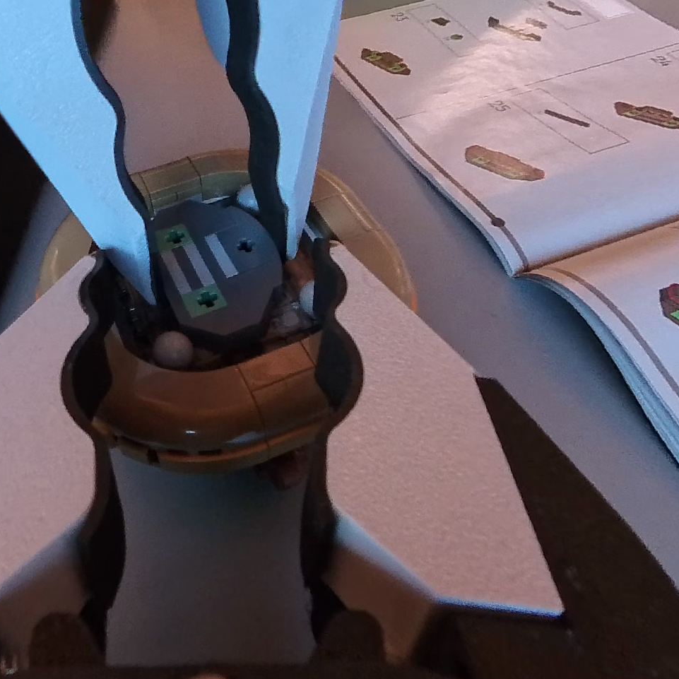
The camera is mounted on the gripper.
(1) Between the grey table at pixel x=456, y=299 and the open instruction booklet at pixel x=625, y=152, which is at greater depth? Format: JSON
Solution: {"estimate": "open instruction booklet"}
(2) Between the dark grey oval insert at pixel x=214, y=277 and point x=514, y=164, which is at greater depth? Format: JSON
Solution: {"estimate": "point x=514, y=164"}
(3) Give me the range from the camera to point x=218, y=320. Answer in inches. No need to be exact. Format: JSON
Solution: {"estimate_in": 5}
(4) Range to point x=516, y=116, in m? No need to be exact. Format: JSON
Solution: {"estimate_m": 0.28}
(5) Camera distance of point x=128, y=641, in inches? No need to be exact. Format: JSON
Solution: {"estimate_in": 6}
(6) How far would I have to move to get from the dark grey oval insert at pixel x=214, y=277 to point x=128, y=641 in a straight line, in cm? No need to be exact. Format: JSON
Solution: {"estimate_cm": 10}
